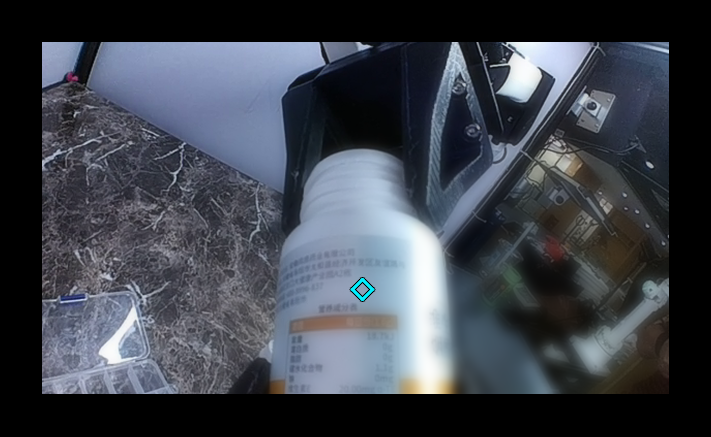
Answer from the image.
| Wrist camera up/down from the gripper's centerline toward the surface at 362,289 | Up. |
